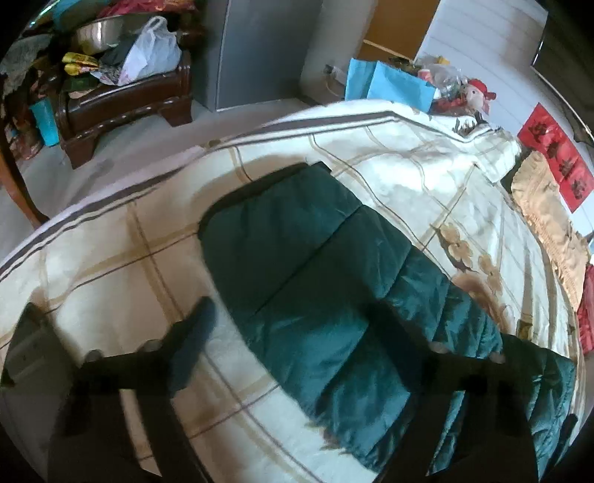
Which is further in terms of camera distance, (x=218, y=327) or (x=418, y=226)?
(x=418, y=226)

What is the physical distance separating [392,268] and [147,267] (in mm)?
148

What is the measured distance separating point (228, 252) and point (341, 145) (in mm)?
181

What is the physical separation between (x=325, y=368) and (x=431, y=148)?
1.068ft

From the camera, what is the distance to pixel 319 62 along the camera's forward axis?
45.93 inches

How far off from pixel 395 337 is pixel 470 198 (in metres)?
0.323

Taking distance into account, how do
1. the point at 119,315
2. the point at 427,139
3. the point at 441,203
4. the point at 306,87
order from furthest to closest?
the point at 306,87
the point at 427,139
the point at 441,203
the point at 119,315

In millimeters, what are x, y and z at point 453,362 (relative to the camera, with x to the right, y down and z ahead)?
(54, 40, 56)

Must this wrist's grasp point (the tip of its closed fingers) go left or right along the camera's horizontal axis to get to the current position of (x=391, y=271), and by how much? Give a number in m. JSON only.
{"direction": "right", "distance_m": 0.059}

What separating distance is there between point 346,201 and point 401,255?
5.1cm

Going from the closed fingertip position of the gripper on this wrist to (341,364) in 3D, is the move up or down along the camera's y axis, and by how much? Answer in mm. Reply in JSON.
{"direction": "down", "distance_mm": 21}

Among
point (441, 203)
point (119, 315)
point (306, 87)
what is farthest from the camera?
point (306, 87)

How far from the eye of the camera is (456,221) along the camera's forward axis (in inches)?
8.77

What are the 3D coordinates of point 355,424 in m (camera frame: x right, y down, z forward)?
(0.030, 0.087, 0.081)

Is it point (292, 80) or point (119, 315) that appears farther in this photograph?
point (292, 80)

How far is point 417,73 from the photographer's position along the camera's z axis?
0.613m

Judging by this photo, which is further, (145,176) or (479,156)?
(479,156)

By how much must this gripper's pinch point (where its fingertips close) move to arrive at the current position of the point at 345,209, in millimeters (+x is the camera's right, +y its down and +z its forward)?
(32, -56, 10)

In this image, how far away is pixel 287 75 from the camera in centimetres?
108.6

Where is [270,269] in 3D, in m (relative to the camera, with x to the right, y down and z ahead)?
(-0.011, 0.012, 0.109)

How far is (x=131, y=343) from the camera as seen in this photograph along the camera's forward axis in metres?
0.091

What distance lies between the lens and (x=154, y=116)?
0.943 m

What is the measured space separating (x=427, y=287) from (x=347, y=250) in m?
0.063

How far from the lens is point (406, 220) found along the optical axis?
194mm

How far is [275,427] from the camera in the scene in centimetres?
8.8

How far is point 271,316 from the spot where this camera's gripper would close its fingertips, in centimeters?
3.3

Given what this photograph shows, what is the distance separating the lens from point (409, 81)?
510 mm
